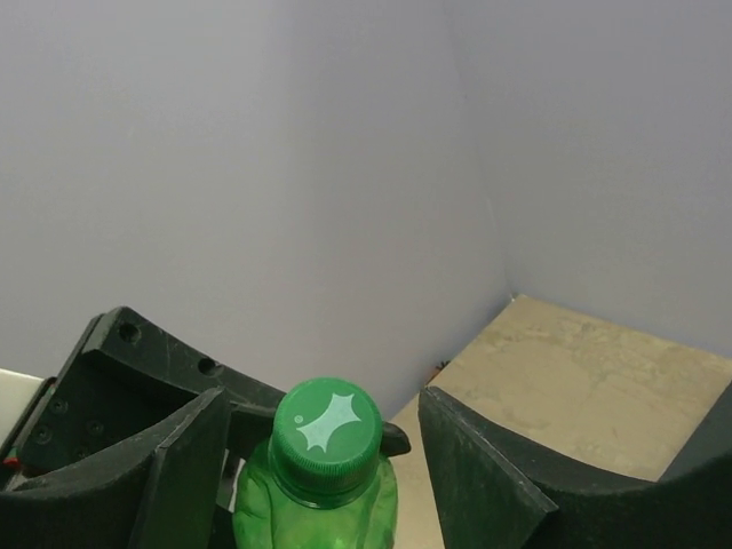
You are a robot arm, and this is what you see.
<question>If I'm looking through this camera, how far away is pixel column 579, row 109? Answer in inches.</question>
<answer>Seen from the camera, pixel column 579, row 109 lies at a depth of 26.8in.</answer>
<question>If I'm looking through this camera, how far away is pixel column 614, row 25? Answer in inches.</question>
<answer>Seen from the camera, pixel column 614, row 25 lies at a depth of 23.4in.</answer>
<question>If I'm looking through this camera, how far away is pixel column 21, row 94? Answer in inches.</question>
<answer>Seen from the camera, pixel column 21, row 94 lies at a depth of 18.0in.</answer>
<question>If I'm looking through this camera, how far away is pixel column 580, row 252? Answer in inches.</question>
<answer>Seen from the camera, pixel column 580, row 252 lies at a depth of 31.8in.</answer>
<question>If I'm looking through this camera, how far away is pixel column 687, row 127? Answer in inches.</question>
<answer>Seen from the camera, pixel column 687, row 127 lies at a depth of 23.6in.</answer>
